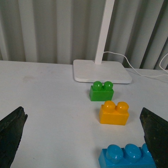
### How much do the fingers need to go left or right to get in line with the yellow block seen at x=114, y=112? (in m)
Probably 0.10 m to the right.

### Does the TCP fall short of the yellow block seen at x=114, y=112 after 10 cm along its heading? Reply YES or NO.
YES

